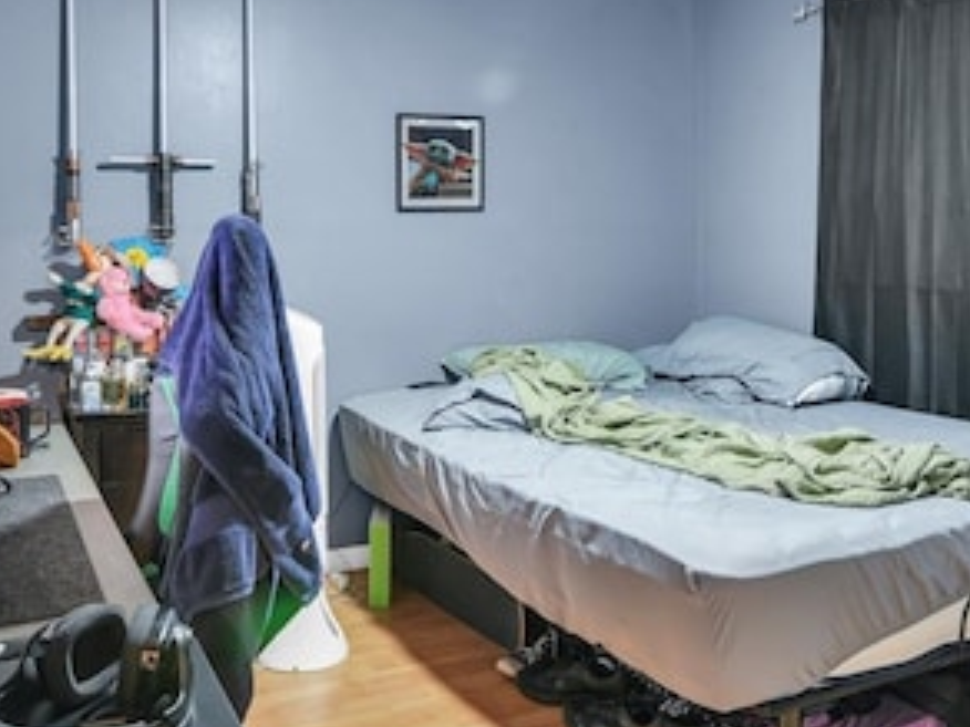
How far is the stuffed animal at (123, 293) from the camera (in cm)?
324.2
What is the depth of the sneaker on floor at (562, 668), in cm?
280.7
